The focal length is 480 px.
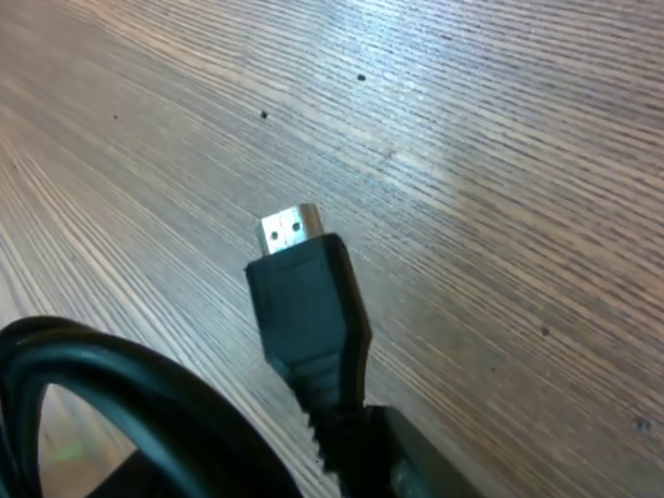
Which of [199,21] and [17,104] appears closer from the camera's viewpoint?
[199,21]

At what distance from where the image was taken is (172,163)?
0.274 m

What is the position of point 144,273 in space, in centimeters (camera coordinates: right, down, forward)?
(-11.6, 1.5, 28.8)

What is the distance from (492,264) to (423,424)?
0.068 meters

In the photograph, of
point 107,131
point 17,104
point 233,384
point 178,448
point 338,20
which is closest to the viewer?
point 178,448

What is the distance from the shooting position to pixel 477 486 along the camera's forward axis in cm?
17.8

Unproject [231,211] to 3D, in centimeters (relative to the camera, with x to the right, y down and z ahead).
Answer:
(-5.2, -2.0, 24.7)

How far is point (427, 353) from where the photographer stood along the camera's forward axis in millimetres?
189

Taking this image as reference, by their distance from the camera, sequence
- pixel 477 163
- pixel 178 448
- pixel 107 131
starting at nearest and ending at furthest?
pixel 178 448
pixel 477 163
pixel 107 131

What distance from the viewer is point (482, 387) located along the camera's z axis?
0.585 feet

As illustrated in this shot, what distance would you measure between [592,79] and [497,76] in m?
0.030

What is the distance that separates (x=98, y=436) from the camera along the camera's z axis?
1.040ft

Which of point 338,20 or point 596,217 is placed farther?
point 338,20

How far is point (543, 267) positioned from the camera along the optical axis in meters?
0.168

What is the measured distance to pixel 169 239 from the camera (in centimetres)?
27.4

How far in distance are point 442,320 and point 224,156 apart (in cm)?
14.0

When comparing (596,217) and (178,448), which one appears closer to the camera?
(178,448)

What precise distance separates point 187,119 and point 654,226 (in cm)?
22.2

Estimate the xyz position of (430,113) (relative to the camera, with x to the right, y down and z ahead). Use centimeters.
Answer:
(3.8, -5.2, 19.0)

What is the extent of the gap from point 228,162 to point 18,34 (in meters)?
0.292

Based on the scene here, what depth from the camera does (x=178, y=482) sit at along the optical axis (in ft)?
0.230

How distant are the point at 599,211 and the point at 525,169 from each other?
0.027 m

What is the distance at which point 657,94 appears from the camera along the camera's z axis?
0.152m
